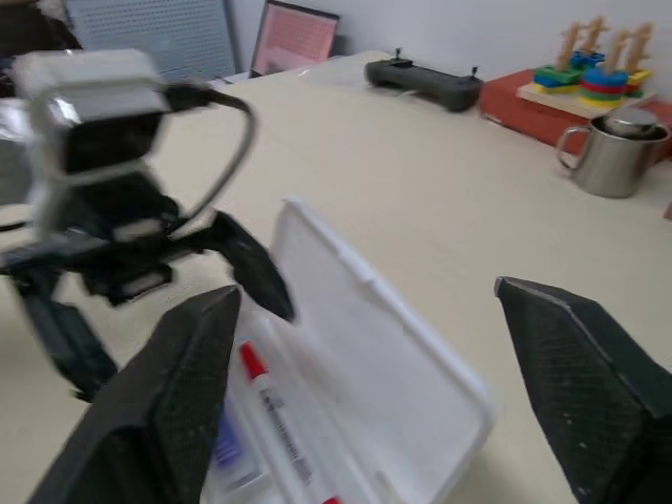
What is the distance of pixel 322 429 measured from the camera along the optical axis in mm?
257

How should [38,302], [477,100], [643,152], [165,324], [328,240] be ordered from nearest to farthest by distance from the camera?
[165,324], [38,302], [328,240], [643,152], [477,100]

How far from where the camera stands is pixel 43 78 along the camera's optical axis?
149 millimetres

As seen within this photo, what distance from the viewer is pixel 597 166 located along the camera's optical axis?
0.456 metres

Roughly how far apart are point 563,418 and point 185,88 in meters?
0.190

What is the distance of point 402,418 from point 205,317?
0.168m

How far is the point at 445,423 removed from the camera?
192mm

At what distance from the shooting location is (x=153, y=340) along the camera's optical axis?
7.2 cm

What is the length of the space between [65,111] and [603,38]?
728mm

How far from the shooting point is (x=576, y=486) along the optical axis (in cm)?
7.0

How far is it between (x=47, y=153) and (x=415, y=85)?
2.134 feet

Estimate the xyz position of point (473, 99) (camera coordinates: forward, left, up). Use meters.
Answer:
(0.659, -0.229, 0.248)

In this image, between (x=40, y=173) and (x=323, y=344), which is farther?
(x=323, y=344)

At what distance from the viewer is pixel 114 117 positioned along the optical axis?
0.516ft

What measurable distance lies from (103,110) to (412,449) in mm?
210

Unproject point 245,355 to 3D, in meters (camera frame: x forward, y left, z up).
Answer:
(0.293, 0.061, -0.073)

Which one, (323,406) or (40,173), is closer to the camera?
(40,173)

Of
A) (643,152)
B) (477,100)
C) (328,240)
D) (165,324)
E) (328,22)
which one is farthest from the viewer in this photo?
(328,22)

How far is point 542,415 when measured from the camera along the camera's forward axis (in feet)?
0.265

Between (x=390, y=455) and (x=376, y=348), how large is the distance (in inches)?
2.37

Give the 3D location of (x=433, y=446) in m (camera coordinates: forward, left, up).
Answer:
(0.200, -0.050, -0.095)

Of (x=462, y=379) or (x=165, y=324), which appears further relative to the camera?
(x=462, y=379)

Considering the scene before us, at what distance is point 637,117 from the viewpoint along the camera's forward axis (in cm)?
43.8
